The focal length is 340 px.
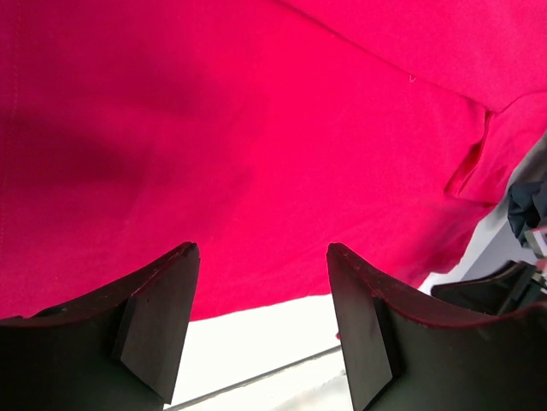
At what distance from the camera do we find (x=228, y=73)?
161mm

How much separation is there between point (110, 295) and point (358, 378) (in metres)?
0.075

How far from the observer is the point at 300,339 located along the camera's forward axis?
15.93 inches

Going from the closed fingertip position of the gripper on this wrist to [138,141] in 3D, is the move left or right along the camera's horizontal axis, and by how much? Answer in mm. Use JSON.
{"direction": "left", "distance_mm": 58}

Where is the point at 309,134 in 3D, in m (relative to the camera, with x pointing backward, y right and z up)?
(-0.217, 0.022, 0.050)

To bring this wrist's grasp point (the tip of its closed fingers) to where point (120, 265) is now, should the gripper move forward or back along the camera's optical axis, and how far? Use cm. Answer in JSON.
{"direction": "forward", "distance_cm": 3.7}

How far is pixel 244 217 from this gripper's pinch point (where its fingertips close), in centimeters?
7.8

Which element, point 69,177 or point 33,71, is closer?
point 33,71

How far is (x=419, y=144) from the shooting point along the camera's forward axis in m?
0.306

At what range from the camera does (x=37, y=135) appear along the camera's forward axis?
129 millimetres

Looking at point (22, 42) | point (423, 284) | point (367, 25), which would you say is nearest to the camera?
point (22, 42)

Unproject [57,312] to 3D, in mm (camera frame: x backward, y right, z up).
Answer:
(-73, -48, -22)

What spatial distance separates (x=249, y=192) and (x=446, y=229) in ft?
1.223

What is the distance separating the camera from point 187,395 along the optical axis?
318mm

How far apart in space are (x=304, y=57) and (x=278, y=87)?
0.071 feet

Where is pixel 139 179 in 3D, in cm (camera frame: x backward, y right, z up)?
(-16.5, -6.7, 1.5)

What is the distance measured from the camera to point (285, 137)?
20.6 centimetres

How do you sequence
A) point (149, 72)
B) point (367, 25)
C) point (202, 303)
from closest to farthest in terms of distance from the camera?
point (149, 72), point (367, 25), point (202, 303)

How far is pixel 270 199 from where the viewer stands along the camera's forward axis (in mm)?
231

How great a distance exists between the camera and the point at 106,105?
0.452 ft

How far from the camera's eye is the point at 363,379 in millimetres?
94

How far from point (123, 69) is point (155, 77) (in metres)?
0.013

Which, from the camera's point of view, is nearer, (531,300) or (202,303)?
(202,303)

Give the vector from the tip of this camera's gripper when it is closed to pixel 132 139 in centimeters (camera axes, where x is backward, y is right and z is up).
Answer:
(-0.3, -6.0, 4.8)

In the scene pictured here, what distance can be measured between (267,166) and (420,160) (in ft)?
0.607

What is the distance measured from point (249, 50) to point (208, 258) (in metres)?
0.132

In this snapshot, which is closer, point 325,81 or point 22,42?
point 22,42
